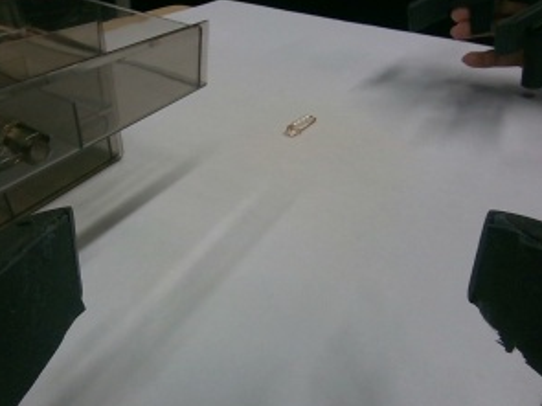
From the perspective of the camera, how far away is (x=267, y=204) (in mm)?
239

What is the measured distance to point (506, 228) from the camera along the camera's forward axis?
0.081 metres

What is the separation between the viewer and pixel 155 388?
144mm

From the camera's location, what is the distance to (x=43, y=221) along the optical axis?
7.6 cm

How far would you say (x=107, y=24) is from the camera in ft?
0.670

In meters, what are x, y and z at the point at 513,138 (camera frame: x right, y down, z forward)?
(0.192, -0.051, 0.333)

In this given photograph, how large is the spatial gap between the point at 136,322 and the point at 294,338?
0.221 ft

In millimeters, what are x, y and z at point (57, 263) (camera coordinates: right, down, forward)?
(-42, 12, 75)

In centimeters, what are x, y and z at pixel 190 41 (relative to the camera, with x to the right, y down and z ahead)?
(-3.7, -7.3, 17.8)

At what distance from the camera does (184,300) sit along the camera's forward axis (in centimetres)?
17.7

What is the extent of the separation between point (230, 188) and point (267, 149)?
5.5cm

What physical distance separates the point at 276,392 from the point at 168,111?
0.247m

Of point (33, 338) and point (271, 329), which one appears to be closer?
point (33, 338)

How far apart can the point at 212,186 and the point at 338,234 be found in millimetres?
83

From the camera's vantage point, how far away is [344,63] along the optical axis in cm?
45.3

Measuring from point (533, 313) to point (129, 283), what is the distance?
0.511ft

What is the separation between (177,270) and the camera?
190 mm

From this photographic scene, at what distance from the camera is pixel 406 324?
180 mm

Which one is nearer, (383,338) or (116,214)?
(383,338)

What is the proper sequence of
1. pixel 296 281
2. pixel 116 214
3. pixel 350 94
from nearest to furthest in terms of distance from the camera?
pixel 296 281, pixel 116 214, pixel 350 94

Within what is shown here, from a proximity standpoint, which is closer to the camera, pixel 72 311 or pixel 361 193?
pixel 72 311

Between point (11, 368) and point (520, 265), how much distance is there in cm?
9.2

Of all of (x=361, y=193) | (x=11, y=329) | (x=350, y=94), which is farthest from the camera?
(x=350, y=94)
